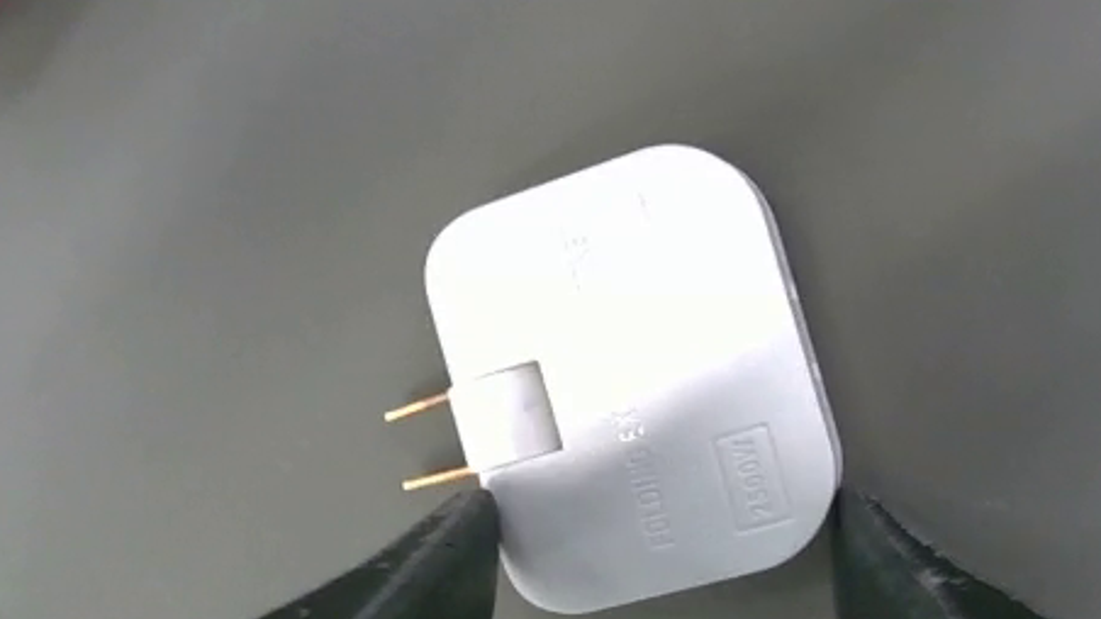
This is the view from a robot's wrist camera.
Planning a pinch grasp on the white adapter: how wide is it in centimetres?
Answer:
It's about 5.6 centimeters across.
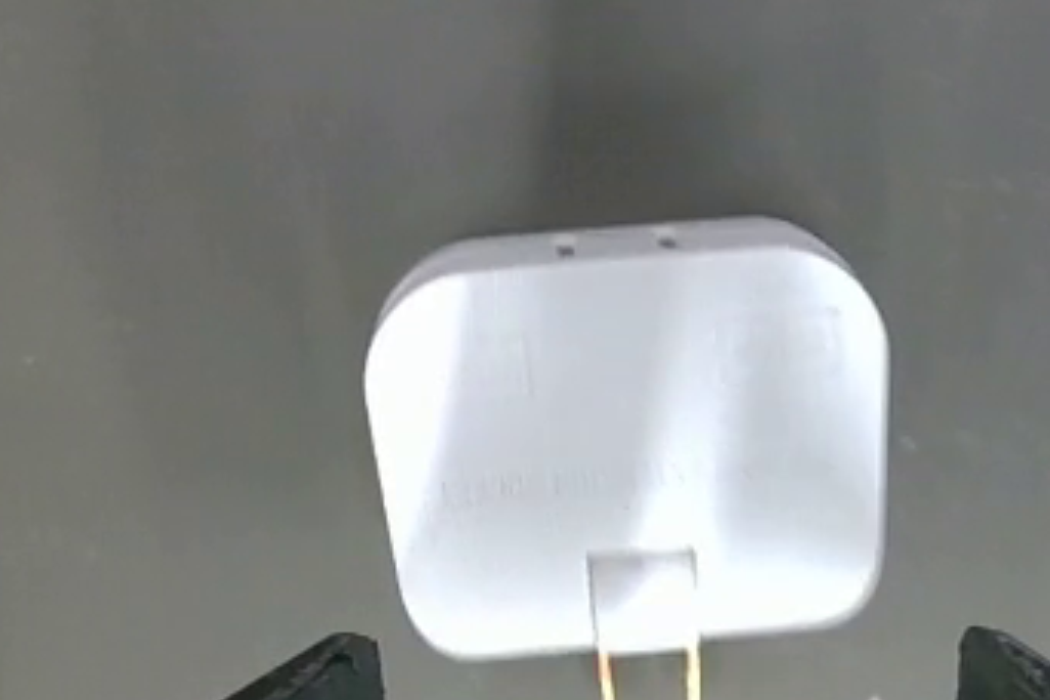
Planning a pinch grasp on the white two-prong adapter: how wide is it in centimetres?
Answer:
It's about 6.4 centimeters across.
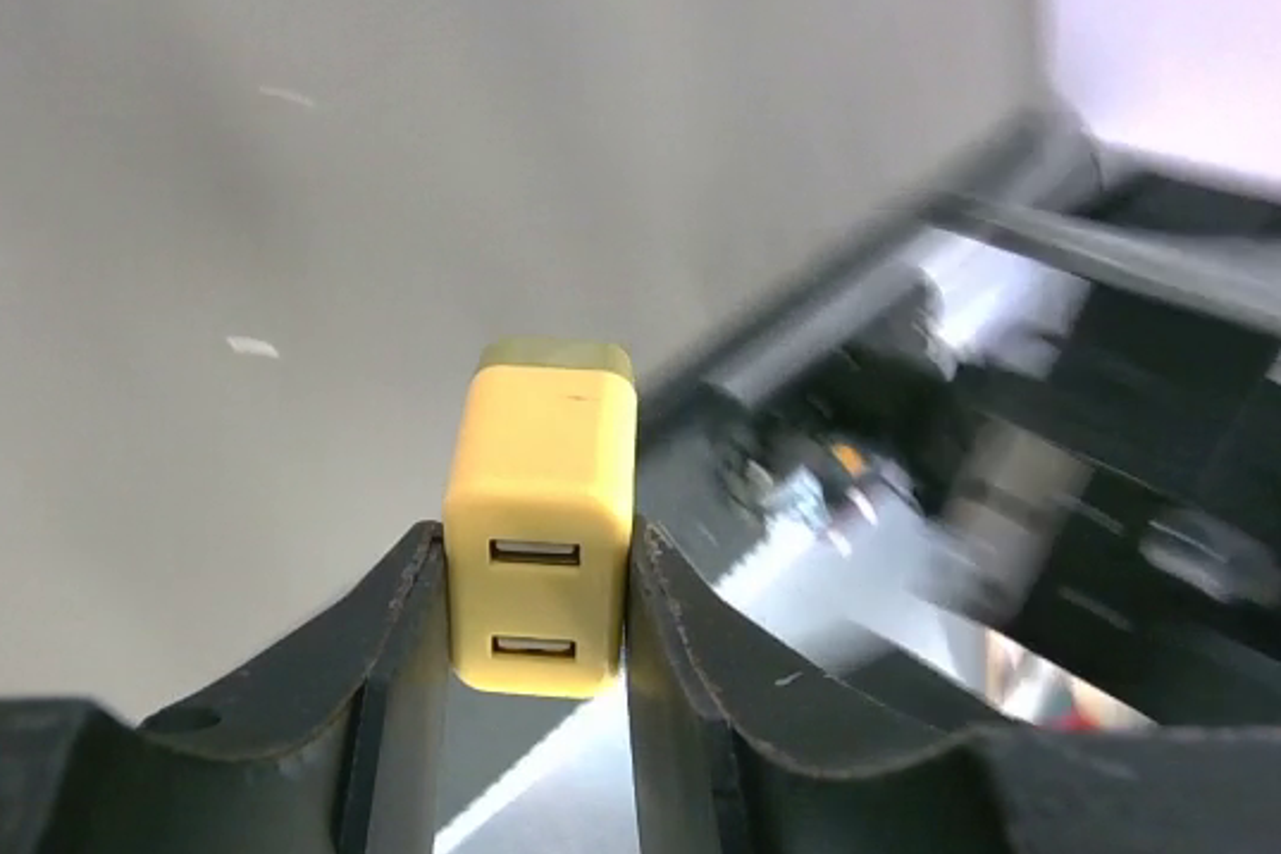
Planning a pinch grasp on the yellow charger block: how wide is it in centimetres?
Answer:
It's about 2.5 centimeters across.
